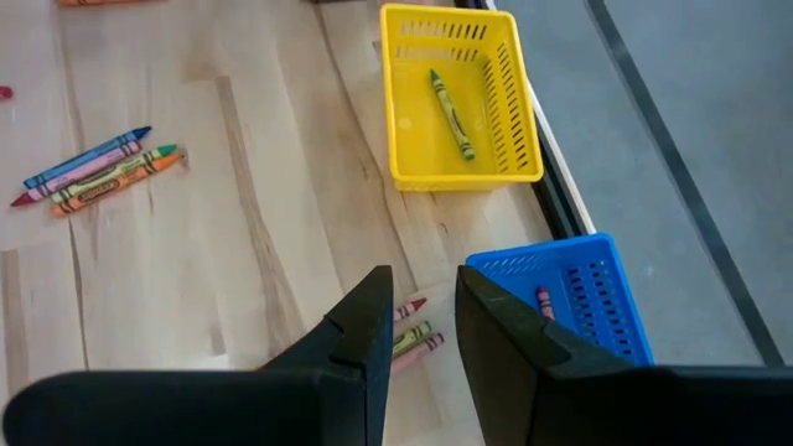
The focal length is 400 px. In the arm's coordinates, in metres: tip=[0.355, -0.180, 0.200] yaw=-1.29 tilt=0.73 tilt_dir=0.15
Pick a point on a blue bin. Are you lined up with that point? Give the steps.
Blue bin: pixel (573, 307)
Going straight down, the gripper lands at: (378, 345)
Error right in the picture ≈ 0.155 m
Error up in the picture ≈ 0.030 m
Picture right, in the arm's axes = (cos(yaw), sin(yaw)) = (cos(-1.29), sin(-1.29)) = (0.277, -0.961)
Picture up, in the arm's axes = (-sin(yaw), cos(yaw)) = (0.961, 0.277)
Move = error right * picture right + error up * picture up = 0.155 * (0.277, -0.961) + 0.030 * (0.961, 0.277) = (0.072, -0.141) m
Goal = tip + move = (0.355, -0.180) + (0.072, -0.141) = (0.427, -0.321) m
Distance to move = sqrt(0.072^2 + (-0.141)^2) = 0.158 m
Lined up (within 0.02 m)? 0.158 >= 0.02, so no
